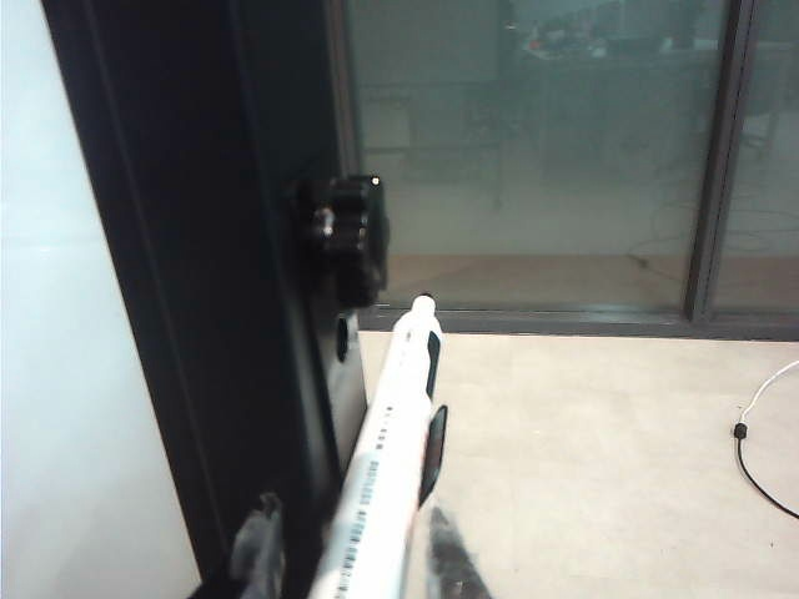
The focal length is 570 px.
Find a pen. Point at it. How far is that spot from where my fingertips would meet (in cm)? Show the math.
Where the fingertips would meet: at (353, 518), depth ≈ 9.6 cm
Pen: at (385, 463), depth ≈ 10.5 cm
Forward = object depth - fingertip depth = 10.5 - 9.6 = 0.9 cm
Right of the fingertips ≈ 0.5 cm
Down from the fingertips ≈ -0.7 cm
Total distance = √(forward² + right² + down²) = √(0.9² + 0.5² + (-0.7)²) = 1.2 cm
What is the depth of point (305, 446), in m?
0.10
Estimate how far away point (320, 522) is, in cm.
10.5
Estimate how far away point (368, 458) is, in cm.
10.7
